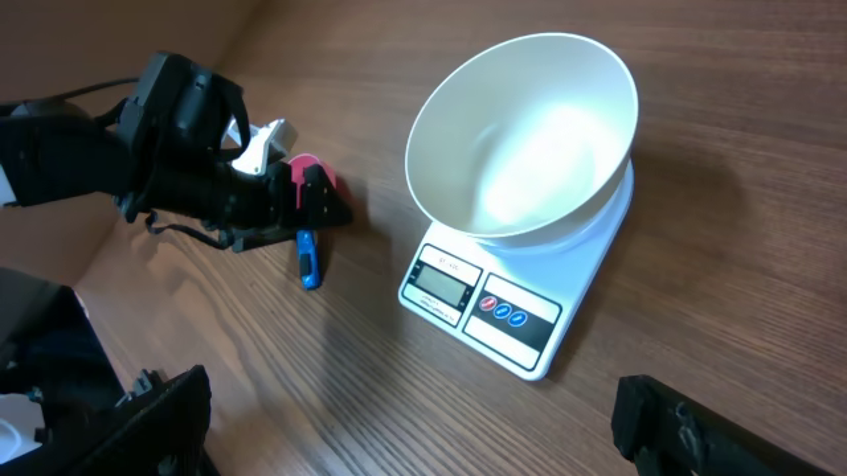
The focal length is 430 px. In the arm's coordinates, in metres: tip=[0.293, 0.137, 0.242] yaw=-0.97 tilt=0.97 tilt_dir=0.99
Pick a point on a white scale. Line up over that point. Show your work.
White scale: pixel (494, 307)
Going straight down, the gripper lands at: (593, 426)
Gap right in the image ≈ -0.060 m
Gap up in the image ≈ 0.089 m
Image right, in the arm's axes = (cos(yaw), sin(yaw)) = (cos(-0.97), sin(-0.97)) = (0.565, -0.825)
Image up, in the arm's axes = (-sin(yaw), cos(yaw)) = (0.825, 0.565)
Move = gap right × image right + gap up × image up = -0.060 × (0.565, -0.825) + 0.089 × (0.825, 0.565) = (0.040, 0.100) m
Goal = tip + move = (0.293, 0.137) + (0.040, 0.100) = (0.333, 0.237) m
Length of the move = √(0.040² + 0.100²) = 0.108 m
Lined up before moving (within 0.02 m)? 0.108 ≥ 0.02, so no
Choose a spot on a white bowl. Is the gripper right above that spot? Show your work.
White bowl: pixel (523, 132)
Going straight down, the gripper lands at: (593, 426)
Gap right in the image ≈ -0.016 m
Gap up in the image ≈ 0.231 m
Image right, in the arm's axes = (cos(yaw), sin(yaw)) = (cos(-0.97), sin(-0.97)) = (0.565, -0.825)
Image up, in the arm's axes = (-sin(yaw), cos(yaw)) = (0.825, 0.565)
Move = gap right × image right + gap up × image up = -0.016 × (0.565, -0.825) + 0.231 × (0.825, 0.565) = (0.182, 0.144) m
Goal = tip + move = (0.293, 0.137) + (0.182, 0.144) = (0.475, 0.281) m
Length of the move = √(0.182² + 0.144²) = 0.232 m
Lined up (within 0.02 m)? 0.232 ≥ 0.02, so no
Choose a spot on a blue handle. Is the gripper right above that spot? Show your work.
Blue handle: pixel (309, 258)
Going straight down, the gripper lands at: (593, 426)
Gap right in the image ≈ -0.272 m
Gap up in the image ≈ 0.172 m
Image right, in the arm's axes = (cos(yaw), sin(yaw)) = (cos(-0.97), sin(-0.97)) = (0.565, -0.825)
Image up, in the arm's axes = (-sin(yaw), cos(yaw)) = (0.825, 0.565)
Move = gap right × image right + gap up × image up = -0.272 × (0.565, -0.825) + 0.172 × (0.825, 0.565) = (-0.012, 0.322) m
Goal = tip + move = (0.293, 0.137) + (-0.012, 0.322) = (0.281, 0.459) m
Length of the move = √((-0.012)² + 0.322²) = 0.322 m
Lined up (within 0.02 m)? 0.322 ≥ 0.02, so no
